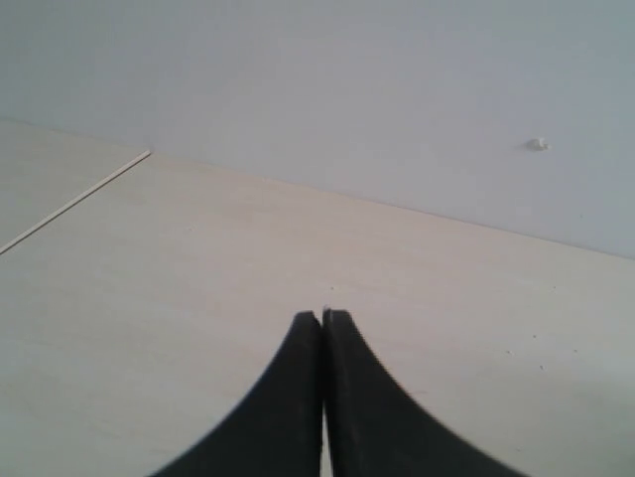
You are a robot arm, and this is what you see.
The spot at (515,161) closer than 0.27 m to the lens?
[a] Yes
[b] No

b

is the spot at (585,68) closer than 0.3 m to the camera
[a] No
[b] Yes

a

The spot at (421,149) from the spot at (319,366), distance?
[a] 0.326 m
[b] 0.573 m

b

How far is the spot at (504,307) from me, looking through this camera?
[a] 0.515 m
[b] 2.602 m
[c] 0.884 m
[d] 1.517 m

a

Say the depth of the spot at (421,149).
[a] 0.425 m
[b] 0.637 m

b

